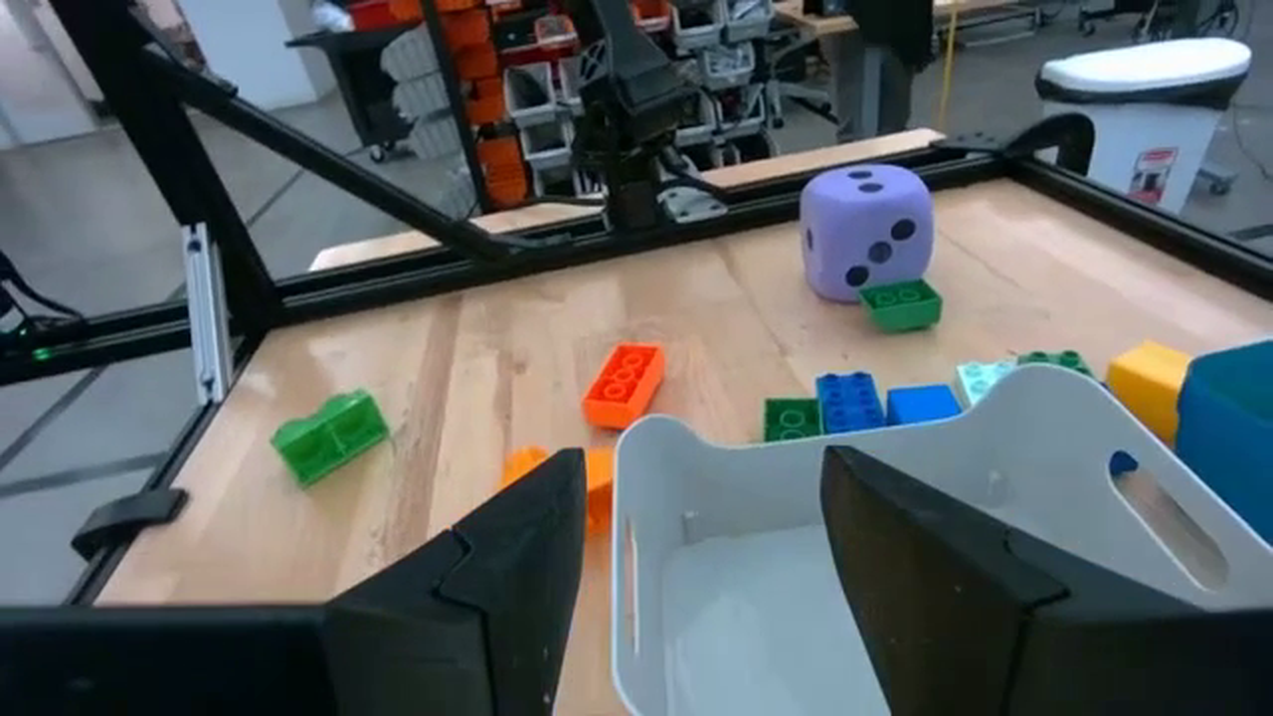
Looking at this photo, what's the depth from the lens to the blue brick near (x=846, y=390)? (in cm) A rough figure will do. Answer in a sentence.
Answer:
I'd say 36 centimetres.
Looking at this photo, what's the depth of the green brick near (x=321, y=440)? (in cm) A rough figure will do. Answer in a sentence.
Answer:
I'd say 40 centimetres.
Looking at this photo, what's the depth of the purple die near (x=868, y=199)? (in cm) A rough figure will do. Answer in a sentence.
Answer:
I'd say 44 centimetres.
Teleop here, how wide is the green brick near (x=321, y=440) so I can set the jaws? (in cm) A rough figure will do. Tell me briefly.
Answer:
About 4 centimetres, judging by the image.
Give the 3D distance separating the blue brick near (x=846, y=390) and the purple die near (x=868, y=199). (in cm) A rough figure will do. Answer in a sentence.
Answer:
That's roughly 15 centimetres.
